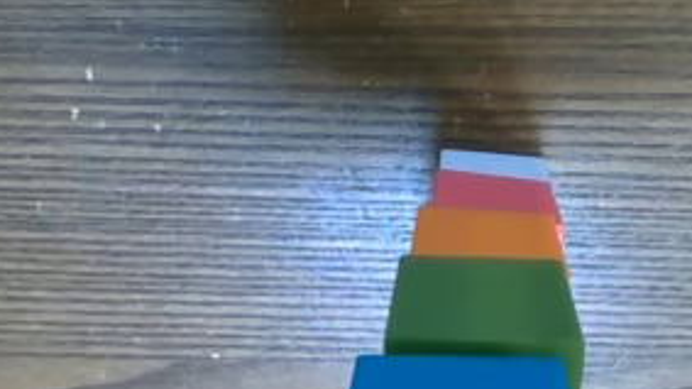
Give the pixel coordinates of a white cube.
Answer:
(495, 165)

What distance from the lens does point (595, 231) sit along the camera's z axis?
7.93 inches

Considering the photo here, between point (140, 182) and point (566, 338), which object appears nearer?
point (566, 338)

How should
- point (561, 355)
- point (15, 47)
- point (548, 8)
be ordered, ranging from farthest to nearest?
point (15, 47), point (548, 8), point (561, 355)

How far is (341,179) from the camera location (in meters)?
0.206

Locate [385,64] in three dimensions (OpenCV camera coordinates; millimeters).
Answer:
(10, -31, 196)

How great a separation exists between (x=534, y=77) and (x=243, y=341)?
10.6cm

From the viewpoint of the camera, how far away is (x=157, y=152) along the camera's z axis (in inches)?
8.29

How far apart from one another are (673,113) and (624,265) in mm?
42

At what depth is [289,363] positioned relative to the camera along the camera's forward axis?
0.738ft

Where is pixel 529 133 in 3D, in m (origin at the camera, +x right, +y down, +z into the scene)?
(0.046, -0.015, 0.196)

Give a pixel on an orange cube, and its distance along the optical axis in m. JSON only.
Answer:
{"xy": [487, 233], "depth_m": 0.137}

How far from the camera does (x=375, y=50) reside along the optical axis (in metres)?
0.195

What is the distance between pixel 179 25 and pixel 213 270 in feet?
0.209

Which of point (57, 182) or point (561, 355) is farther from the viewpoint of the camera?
point (57, 182)

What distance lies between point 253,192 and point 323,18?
4.8 cm

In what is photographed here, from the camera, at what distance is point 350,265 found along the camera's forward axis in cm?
21.3

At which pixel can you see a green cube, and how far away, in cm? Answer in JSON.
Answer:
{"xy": [487, 311], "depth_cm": 10.8}

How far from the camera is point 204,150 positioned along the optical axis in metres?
0.209

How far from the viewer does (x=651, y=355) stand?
8.29 inches
